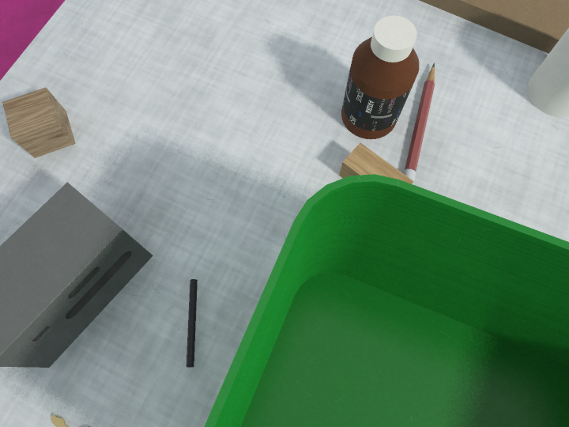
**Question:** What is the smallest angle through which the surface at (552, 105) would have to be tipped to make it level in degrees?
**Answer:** About 88°

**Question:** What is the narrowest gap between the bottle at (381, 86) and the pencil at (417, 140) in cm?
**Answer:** About 1.6 cm

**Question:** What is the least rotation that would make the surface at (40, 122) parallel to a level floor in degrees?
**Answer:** About 1°

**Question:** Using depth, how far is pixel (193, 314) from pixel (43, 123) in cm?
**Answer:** About 20.0 cm

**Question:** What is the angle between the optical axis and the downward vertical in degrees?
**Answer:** About 20°

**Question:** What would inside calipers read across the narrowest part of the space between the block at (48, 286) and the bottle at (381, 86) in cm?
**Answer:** About 20.4 cm

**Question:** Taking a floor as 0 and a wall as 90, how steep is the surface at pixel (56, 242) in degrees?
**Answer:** About 0°

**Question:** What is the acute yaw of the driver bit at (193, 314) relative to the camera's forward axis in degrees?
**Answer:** About 1°

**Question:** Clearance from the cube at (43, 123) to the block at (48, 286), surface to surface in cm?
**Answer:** About 7.9 cm

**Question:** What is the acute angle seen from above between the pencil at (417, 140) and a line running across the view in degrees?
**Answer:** About 73°

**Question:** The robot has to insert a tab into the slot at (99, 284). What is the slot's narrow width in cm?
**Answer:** About 1.3 cm

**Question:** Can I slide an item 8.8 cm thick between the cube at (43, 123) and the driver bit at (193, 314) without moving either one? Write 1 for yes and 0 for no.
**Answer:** 1

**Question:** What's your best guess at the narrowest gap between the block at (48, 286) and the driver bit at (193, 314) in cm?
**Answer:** About 3.9 cm

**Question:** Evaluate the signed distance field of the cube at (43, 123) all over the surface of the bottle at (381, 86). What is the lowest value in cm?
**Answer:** About 24.3 cm

